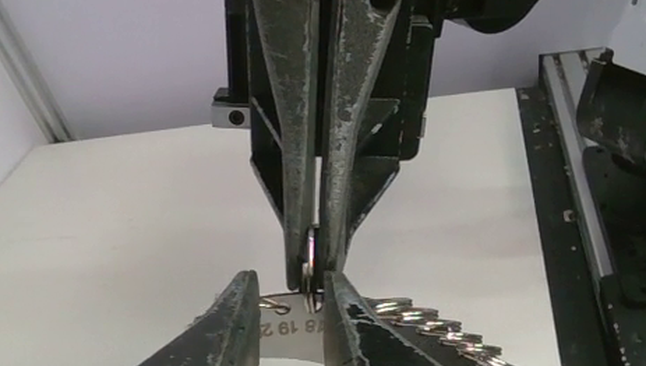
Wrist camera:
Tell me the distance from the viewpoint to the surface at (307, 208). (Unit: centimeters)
15.5
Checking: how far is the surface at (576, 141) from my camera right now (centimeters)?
62.3
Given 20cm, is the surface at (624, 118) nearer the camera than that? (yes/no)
no
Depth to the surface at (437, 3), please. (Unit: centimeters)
20.7
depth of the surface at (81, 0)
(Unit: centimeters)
81.9
